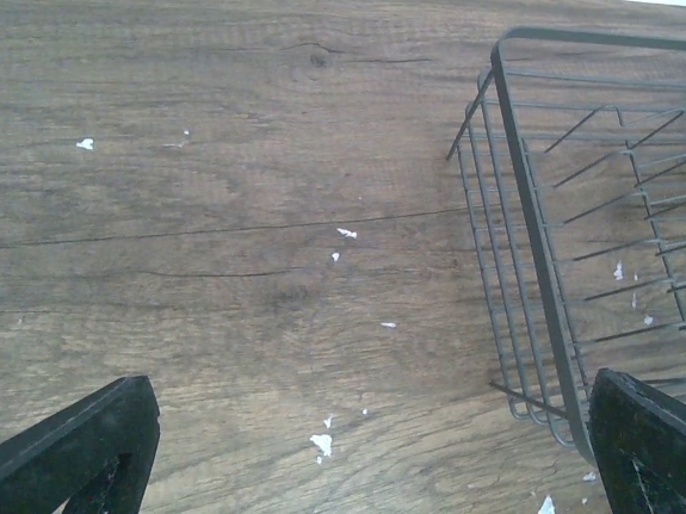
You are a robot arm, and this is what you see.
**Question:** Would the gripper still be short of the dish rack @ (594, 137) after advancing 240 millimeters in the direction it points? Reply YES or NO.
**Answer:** YES

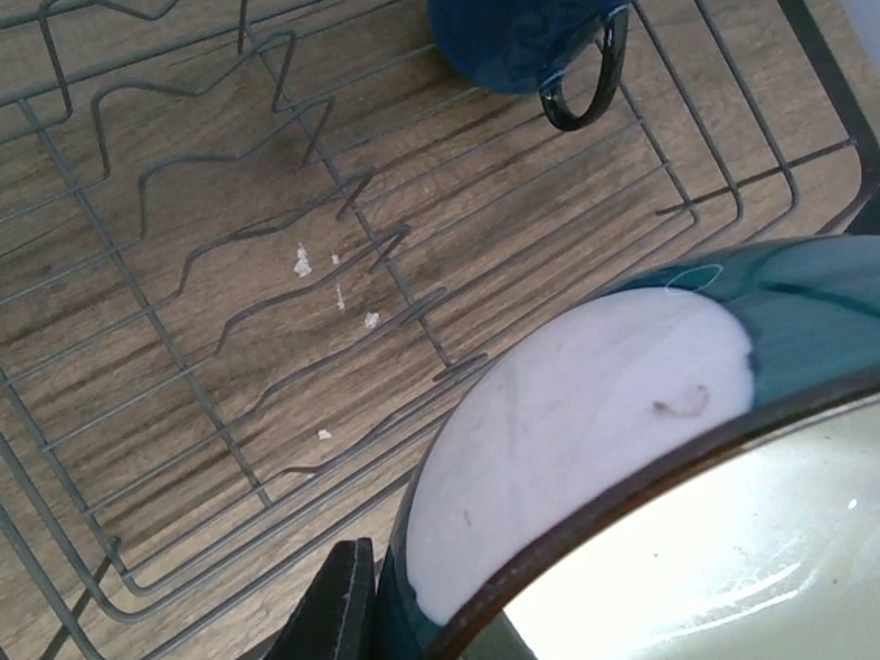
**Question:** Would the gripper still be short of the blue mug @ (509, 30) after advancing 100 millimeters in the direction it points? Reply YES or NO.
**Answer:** YES

